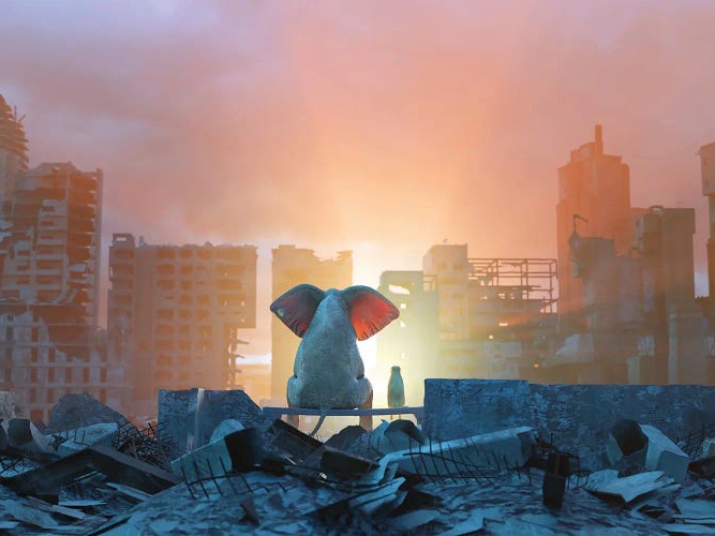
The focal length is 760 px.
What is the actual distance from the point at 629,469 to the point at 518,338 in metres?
49.8

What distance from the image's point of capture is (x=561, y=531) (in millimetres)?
4012

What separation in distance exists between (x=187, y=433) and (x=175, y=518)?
3.26 m

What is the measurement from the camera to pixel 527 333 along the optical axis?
5295 cm

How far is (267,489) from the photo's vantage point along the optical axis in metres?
4.34

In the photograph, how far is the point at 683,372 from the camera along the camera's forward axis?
3464cm

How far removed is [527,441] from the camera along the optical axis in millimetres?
4860

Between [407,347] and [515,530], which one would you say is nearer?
[515,530]

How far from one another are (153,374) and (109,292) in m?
6.95

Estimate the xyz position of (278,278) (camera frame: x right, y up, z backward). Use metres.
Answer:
(-6.62, -0.85, -63.21)

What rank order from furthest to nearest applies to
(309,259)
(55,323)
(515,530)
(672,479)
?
(309,259)
(55,323)
(672,479)
(515,530)

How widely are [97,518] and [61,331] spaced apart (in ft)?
159

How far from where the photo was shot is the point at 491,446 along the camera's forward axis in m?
4.81

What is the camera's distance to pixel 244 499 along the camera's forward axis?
4113 mm

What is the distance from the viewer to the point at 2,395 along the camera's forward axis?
10.0 metres

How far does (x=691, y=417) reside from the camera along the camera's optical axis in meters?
6.87

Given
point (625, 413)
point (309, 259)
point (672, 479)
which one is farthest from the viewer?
point (309, 259)

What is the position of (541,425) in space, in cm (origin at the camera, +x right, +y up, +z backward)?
(156, -133, -640)

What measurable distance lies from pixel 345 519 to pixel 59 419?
7.83 m

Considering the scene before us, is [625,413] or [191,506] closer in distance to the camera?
[191,506]

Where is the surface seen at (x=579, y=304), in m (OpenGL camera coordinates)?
(13.06, -2.18, -44.57)

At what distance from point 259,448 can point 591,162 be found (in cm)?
5622

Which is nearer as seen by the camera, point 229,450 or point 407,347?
point 229,450
